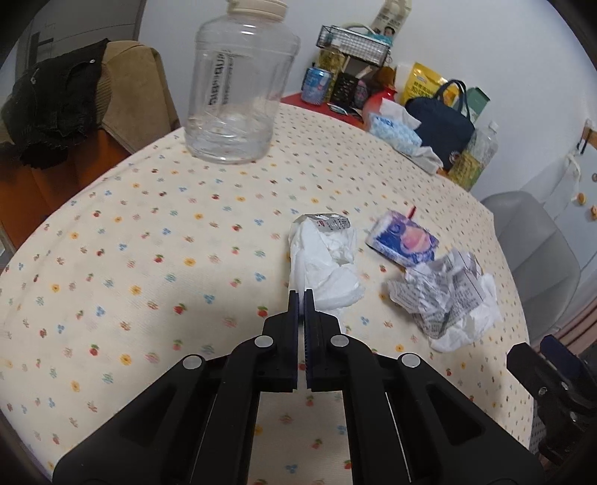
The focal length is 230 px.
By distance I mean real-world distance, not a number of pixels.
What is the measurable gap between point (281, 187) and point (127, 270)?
17.9 centimetres

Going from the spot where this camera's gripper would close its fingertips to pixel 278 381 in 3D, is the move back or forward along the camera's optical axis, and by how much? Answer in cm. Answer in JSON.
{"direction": "back", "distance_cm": 6.6}

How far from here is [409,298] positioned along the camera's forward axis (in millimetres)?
158

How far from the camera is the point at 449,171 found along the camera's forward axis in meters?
0.57

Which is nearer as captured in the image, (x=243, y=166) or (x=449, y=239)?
(x=243, y=166)

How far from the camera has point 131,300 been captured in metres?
0.12

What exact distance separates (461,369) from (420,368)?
0.562 ft

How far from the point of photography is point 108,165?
340 millimetres

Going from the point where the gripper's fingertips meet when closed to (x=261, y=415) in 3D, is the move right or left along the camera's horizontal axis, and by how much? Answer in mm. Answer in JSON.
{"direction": "left", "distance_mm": 21}

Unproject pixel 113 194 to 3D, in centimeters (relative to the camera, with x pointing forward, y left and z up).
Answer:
(17.1, 18.3, 4.3)

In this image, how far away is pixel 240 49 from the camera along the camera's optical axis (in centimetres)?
16.1

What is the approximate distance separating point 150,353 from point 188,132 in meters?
0.24

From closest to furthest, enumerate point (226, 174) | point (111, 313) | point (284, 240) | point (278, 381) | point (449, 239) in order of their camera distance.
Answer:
point (278, 381) < point (111, 313) < point (284, 240) < point (226, 174) < point (449, 239)

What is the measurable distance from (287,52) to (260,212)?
0.18 m

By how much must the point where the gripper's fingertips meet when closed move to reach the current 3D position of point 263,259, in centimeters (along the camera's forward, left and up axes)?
(5.0, 2.8, 1.9)

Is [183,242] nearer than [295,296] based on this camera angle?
No

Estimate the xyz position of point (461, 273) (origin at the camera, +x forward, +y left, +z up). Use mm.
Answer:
(137, -120, -26)

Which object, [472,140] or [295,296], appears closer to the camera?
[295,296]

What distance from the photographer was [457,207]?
40.3 cm

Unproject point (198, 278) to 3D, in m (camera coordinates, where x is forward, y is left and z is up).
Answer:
(0.152, 0.071, -0.028)

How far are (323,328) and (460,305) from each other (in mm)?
122

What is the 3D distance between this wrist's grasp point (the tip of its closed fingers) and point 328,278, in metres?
0.02

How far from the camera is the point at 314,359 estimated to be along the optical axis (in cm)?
7.2

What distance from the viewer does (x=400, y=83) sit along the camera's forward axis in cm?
67.4

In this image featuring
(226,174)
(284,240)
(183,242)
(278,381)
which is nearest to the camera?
(278,381)

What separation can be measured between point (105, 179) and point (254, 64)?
199mm

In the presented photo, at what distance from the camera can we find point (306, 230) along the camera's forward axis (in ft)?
0.51
